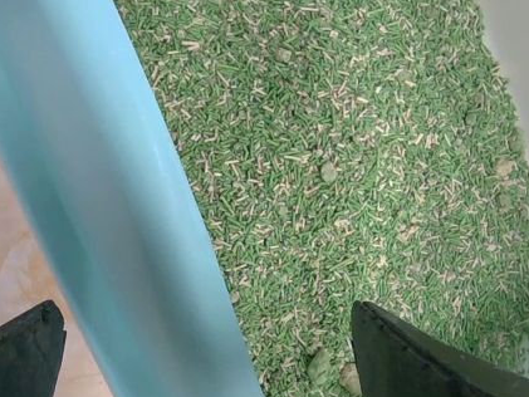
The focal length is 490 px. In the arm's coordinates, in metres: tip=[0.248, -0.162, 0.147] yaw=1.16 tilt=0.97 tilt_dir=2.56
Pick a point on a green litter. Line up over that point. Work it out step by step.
Green litter: at (328, 84)
Spot straight below the gripper: (208, 315)
Offset right in the picture ≈ 0.091 m
Offset up in the picture ≈ 0.120 m
Picture right, in the arm's axes = (cos(yaw), sin(yaw)) = (cos(1.16), sin(1.16)) = (0.399, 0.917)
Picture up, in the arm's axes = (-sin(yaw), cos(yaw)) = (-0.917, 0.399)
Move = offset right * picture right + offset up * picture up = 0.091 * (0.399, 0.917) + 0.120 * (-0.917, 0.399) = (-0.074, 0.131) m
Target = tip + move = (0.248, -0.162) + (-0.074, 0.131) = (0.174, -0.031) m
Distance to move = sqrt((-0.074)^2 + 0.131^2) = 0.150 m
Lined up to begin with (within 0.02 m)? 0.150 >= 0.02, so no
